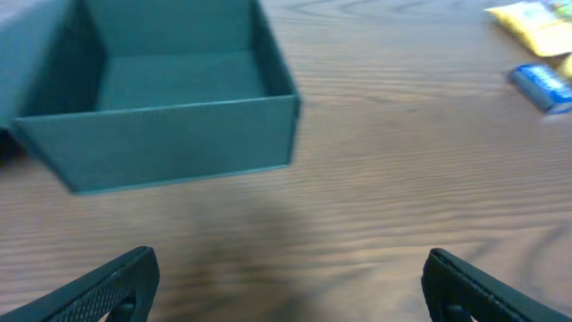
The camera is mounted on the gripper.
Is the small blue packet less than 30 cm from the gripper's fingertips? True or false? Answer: false
